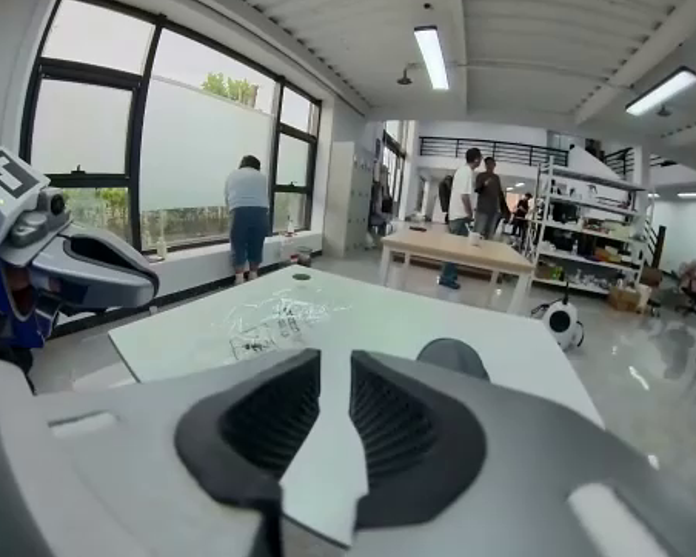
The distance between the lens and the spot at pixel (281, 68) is 216 centimetres.
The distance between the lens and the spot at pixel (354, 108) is 335 centimetres.
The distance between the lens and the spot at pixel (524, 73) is 208 centimetres.
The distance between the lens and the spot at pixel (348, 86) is 304 centimetres.
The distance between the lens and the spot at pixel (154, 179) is 161 centimetres.
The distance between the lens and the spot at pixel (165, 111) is 143 centimetres.
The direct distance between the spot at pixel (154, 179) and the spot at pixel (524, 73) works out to 490 centimetres.
